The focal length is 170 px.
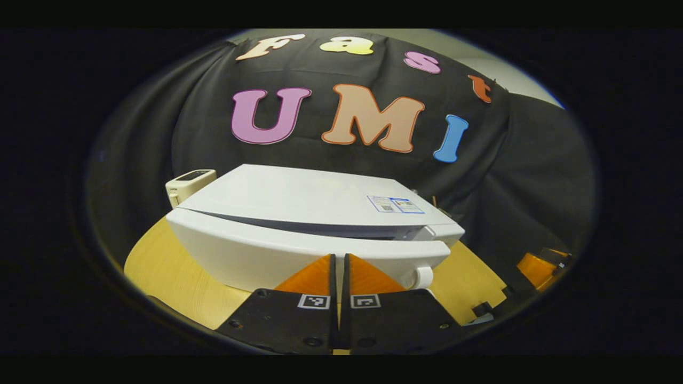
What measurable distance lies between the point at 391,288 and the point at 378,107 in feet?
1.92

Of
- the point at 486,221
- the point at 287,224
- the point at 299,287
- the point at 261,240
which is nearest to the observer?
the point at 299,287

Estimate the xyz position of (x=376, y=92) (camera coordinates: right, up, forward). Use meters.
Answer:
(0.119, 0.401, 0.479)

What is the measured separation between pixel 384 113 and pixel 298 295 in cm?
60.4

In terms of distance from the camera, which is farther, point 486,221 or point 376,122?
point 486,221

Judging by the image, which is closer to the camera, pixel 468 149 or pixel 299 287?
pixel 299 287

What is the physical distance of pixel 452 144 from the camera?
588 millimetres

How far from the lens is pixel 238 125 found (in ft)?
1.65

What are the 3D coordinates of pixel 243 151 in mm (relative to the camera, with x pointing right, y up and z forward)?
(-377, 188, 555)

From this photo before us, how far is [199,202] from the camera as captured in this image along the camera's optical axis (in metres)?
0.16

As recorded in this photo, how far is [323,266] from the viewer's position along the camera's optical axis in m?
0.12

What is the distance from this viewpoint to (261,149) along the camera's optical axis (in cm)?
55.4

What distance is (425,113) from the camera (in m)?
0.53

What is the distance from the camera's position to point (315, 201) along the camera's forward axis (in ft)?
0.76

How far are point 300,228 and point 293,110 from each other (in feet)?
1.61

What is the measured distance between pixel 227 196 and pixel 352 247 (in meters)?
0.18

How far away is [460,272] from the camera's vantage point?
39.8cm

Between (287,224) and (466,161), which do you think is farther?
(466,161)

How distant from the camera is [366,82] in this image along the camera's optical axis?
461mm

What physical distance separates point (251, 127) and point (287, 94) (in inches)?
7.37

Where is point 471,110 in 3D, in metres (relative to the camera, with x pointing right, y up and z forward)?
(0.582, 0.428, 0.500)

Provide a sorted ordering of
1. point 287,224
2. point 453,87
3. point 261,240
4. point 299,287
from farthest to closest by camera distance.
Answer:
point 453,87 → point 287,224 → point 261,240 → point 299,287

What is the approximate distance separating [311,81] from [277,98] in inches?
5.29
